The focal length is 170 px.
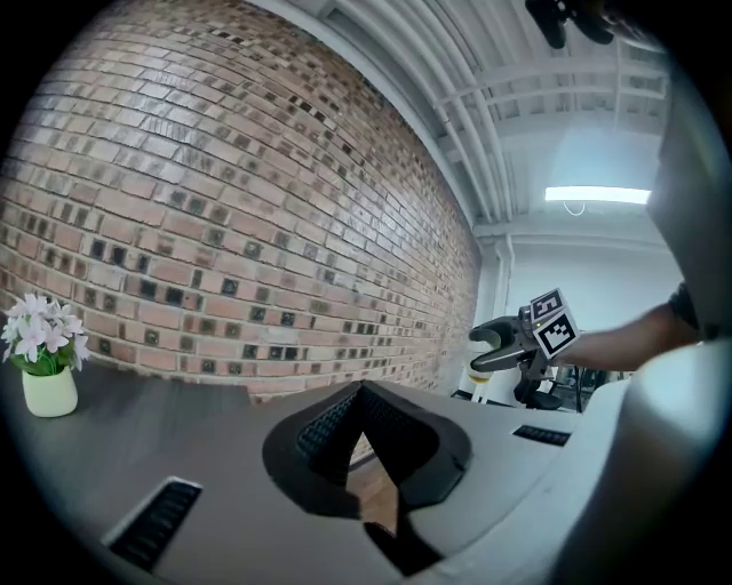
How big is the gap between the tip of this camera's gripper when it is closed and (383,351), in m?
0.849

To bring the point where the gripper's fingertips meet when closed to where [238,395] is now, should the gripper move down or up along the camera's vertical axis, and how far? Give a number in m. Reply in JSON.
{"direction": "down", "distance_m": 0.242}

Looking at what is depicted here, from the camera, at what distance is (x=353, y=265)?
70.9 centimetres

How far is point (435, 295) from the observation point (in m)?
1.299

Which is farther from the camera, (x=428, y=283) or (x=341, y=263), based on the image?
(x=428, y=283)

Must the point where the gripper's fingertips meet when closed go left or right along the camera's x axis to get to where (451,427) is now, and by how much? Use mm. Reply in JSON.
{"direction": "right", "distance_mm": 21}

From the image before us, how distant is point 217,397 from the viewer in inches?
13.24

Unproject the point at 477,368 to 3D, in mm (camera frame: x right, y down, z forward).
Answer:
(193, 133, 255)

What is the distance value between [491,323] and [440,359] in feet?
4.854

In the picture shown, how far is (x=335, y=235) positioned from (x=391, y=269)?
14.41 inches

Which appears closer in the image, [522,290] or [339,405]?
[339,405]

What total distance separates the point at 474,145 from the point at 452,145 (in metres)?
0.355

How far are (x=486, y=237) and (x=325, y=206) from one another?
2.299 metres

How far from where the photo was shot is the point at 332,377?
2.246ft

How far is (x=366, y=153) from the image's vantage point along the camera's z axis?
0.689 metres

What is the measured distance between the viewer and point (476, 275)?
2.345 meters

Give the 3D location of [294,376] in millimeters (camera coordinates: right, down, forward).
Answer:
(-258, 307, 565)

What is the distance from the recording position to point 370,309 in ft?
2.626

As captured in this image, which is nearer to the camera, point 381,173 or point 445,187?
point 381,173

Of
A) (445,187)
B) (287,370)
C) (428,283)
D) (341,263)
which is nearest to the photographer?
(287,370)

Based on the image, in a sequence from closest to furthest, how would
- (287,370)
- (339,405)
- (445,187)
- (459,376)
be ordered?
(339,405) → (287,370) → (445,187) → (459,376)

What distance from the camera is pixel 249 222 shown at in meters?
0.425

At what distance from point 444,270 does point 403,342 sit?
0.747m

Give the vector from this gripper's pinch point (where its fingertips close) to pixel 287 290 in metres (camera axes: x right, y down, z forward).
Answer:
(-0.260, -0.058, 0.420)

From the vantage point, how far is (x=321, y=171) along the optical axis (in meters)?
0.556

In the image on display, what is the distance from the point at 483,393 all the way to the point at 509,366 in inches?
104.84

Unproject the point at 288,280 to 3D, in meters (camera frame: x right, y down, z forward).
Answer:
(-0.248, -0.038, 0.530)
